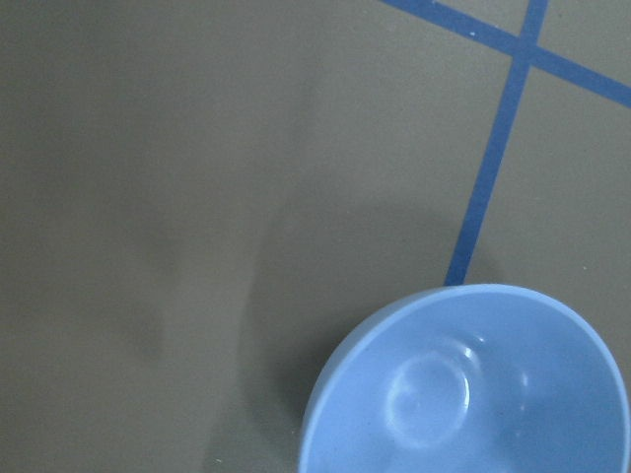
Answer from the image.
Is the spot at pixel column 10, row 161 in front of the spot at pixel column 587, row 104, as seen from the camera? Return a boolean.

true

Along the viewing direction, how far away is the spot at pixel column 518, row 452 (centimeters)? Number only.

21.1

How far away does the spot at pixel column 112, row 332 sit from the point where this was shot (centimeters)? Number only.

19.6

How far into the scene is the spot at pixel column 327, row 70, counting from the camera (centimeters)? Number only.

20.5

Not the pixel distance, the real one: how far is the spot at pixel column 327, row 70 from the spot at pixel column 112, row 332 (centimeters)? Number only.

14.8

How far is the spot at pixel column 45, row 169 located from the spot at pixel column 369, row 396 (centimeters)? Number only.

16.7

